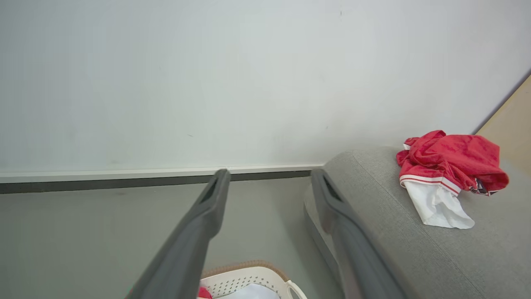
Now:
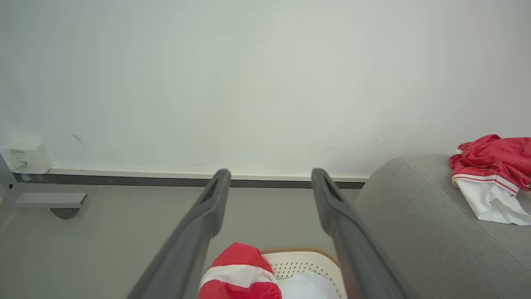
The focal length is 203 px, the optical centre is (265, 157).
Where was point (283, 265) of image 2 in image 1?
[224, 283]
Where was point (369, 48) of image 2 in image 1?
[323, 25]
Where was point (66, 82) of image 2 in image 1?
out of view
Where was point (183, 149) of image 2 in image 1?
[94, 143]
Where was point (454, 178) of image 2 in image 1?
[402, 179]
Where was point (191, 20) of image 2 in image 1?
out of view
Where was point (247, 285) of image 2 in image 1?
out of view
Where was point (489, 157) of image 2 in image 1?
[436, 156]
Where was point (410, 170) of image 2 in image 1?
[360, 168]
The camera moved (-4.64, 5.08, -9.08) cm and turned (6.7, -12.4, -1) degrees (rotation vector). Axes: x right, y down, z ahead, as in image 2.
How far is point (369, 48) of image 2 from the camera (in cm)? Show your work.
Match in image 1: (323, 25)
Lens distortion: small
With the camera's turn undone = (323, 25) rotated by (-6.7, 12.4, 1) degrees = (371, 48)
Disparity in x = 371 − 369 = 2 px, too small to triangulate
Depth ≈ 60.3 cm
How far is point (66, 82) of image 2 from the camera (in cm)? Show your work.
Match in image 1: out of view, so can't triangulate
Depth ≈ 51.4 cm
